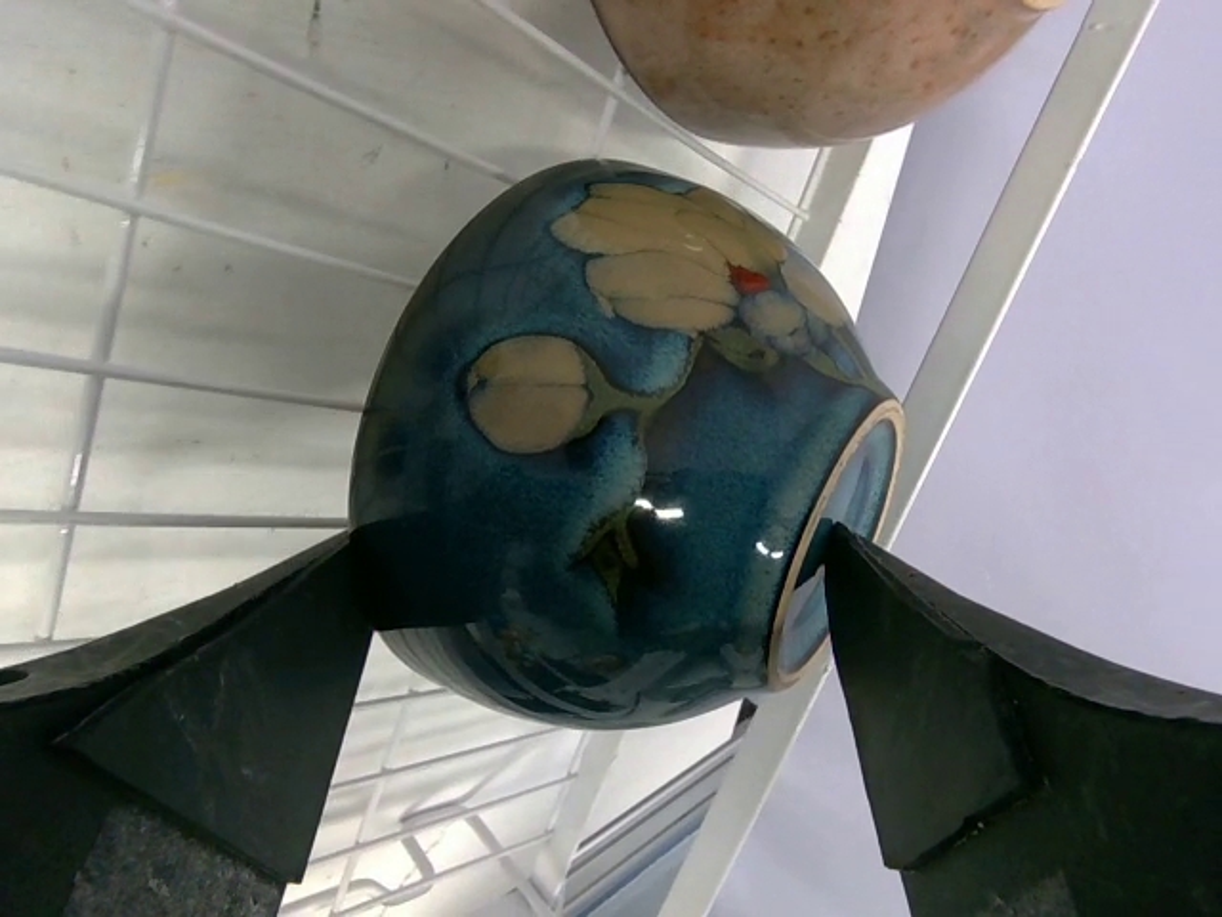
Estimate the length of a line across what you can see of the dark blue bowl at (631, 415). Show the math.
Real size ≈ 9.7 cm
Edges: (505, 710), (739, 209)
Size in the image = √((739 - 505)² + (710 - 209)²) = 553 px
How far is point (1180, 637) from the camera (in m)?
0.328
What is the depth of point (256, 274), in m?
0.169
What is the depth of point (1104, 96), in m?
0.182
